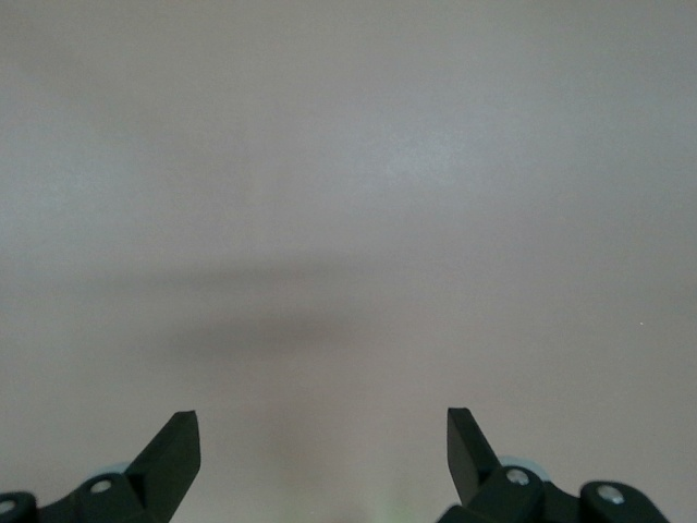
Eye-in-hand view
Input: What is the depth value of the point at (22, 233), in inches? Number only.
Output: 24.6
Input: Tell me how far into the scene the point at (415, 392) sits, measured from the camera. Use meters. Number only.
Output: 0.649
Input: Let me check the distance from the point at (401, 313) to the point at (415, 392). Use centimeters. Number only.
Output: 12.9
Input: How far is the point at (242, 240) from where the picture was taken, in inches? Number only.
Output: 24.4
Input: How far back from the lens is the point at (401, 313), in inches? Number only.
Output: 24.8
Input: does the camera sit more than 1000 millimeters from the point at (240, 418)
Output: no
